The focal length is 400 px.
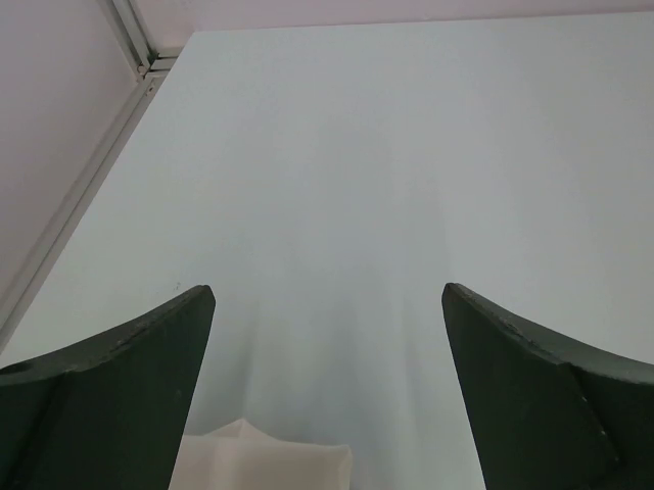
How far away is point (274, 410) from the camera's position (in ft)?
0.724

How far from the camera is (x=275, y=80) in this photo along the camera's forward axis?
1.408 ft

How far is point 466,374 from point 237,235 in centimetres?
21.6

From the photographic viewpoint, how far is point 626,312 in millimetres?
236

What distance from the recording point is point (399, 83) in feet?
1.318

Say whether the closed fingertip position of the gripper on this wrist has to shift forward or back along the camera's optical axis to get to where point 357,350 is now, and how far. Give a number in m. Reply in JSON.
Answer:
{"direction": "forward", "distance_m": 0.088}

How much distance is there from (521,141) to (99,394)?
0.346 metres

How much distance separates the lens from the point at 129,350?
0.088 metres

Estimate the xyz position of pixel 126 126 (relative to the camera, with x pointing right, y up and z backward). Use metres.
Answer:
(-0.240, 0.137, -0.451)

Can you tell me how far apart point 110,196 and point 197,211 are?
9.1 cm

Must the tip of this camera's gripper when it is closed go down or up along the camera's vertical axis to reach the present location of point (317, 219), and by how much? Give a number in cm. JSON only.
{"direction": "up", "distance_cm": 3.7}

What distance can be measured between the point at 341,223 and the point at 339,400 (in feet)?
0.426

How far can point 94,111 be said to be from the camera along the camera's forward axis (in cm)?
45.0

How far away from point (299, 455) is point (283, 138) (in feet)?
0.898

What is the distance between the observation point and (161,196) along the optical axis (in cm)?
33.7

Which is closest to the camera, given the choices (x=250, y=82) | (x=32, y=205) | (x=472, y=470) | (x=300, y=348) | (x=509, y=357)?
(x=509, y=357)

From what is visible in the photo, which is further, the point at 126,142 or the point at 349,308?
the point at 126,142

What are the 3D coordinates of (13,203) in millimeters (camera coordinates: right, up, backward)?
(-287, 37, -348)

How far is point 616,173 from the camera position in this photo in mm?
302

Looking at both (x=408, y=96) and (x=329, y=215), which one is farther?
(x=408, y=96)

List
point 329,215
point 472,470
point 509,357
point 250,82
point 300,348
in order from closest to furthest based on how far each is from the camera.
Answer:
point 509,357
point 472,470
point 300,348
point 329,215
point 250,82

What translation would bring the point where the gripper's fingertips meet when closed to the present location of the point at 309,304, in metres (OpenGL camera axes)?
(-0.016, -0.020, -0.110)

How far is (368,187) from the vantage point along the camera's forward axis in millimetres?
320

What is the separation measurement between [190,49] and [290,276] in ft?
1.231

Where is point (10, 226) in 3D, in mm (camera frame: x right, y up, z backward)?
(-286, 17, -344)

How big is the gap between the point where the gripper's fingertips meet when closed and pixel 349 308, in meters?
0.108

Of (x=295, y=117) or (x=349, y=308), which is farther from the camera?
(x=295, y=117)
